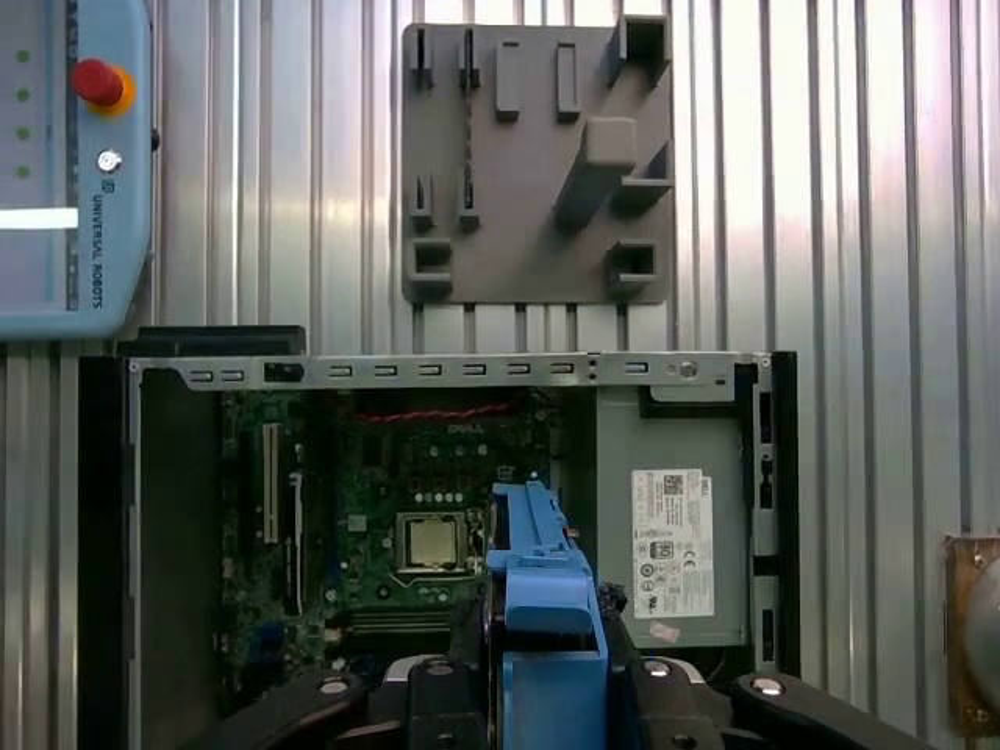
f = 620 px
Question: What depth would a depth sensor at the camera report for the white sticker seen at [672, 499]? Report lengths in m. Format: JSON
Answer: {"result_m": 0.324}

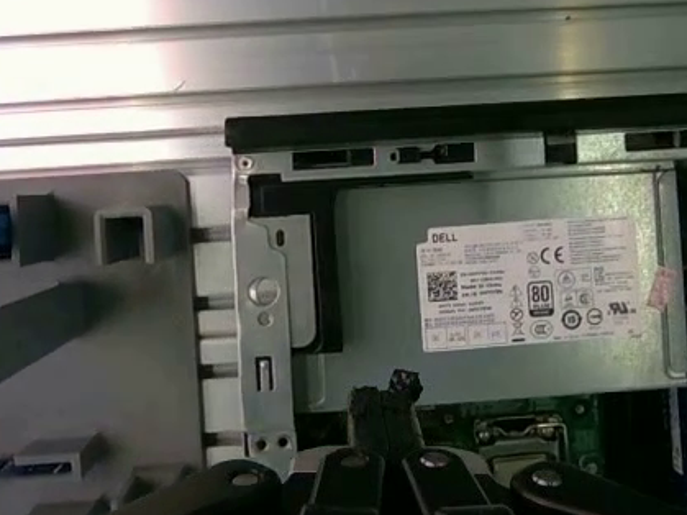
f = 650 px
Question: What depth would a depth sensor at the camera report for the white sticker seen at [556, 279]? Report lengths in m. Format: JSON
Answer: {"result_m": 0.224}

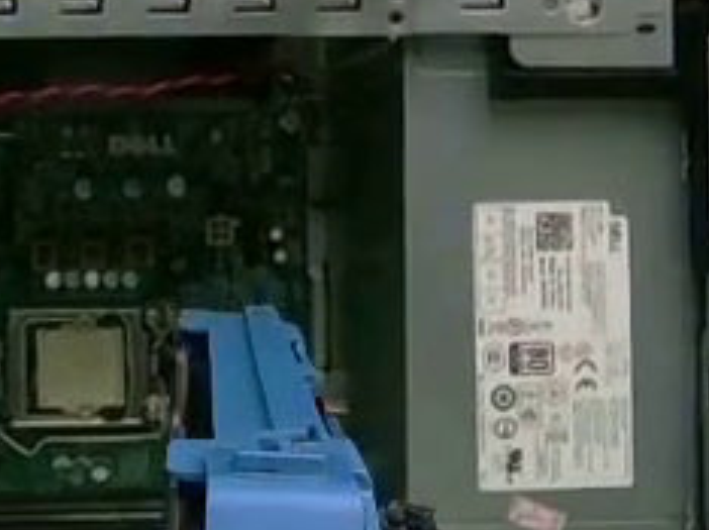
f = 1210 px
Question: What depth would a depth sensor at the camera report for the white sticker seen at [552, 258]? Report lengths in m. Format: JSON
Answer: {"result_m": 0.323}

